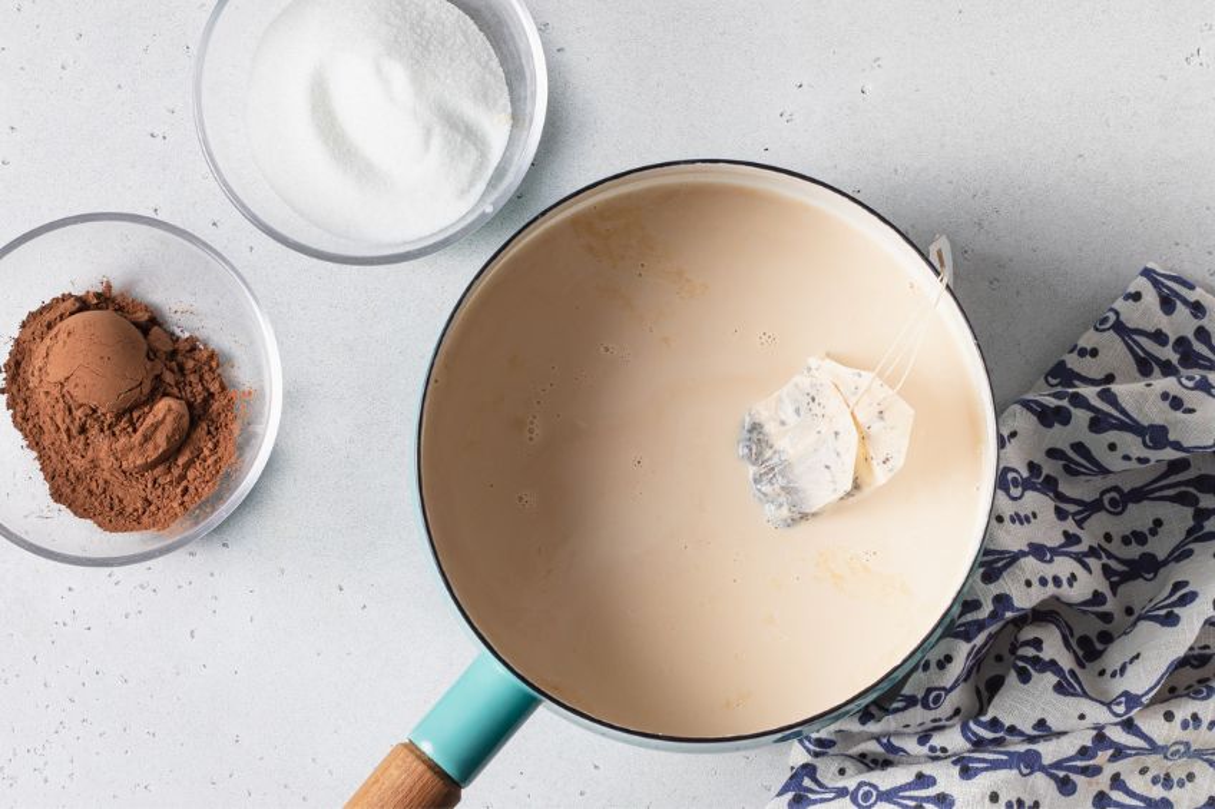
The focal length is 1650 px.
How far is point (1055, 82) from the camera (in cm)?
63.4
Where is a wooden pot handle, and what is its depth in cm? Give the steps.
Position in the image: (406, 783)
Opposite edges: (358, 788), (457, 783)
Size in the image = √((457 − 358)² + (788 − 783)²) = 99 px
Actual size ≈ 3.2 cm
Distance = focal length × actual size / size in the image = 1650 × 3.2 / 99 = 53.3 cm
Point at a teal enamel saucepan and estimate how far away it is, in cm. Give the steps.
Position in the image: (661, 476)
Opposite edges: (454, 802), (850, 201)
Size in the image = √((850 − 454)² + (802 − 201)²) = 720 px
Actual size ≈ 26.2 cm
Distance = focal length × actual size / size in the image = 1650 × 26.2 / 720 = 60.0 cm
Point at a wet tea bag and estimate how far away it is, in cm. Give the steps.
Position in the image: (836, 425)
Opposite edges: (764, 514), (950, 257)
Size in the image = √((950 − 764)² + (514 − 257)²) = 317 px
Actual size ≈ 11.3 cm
Distance = focal length × actual size / size in the image = 1650 × 11.3 / 317 = 58.8 cm
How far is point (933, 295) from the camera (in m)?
0.57
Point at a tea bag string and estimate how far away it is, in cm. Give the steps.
Position in the image: (913, 325)
Opposite edges: (854, 407), (949, 244)
Size in the image = √((949 − 854)² + (407 − 244)²) = 189 px
Actual size ≈ 6.7 cm
Distance = focal length × actual size / size in the image = 1650 × 6.7 / 189 = 58.5 cm
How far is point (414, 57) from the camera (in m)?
0.61
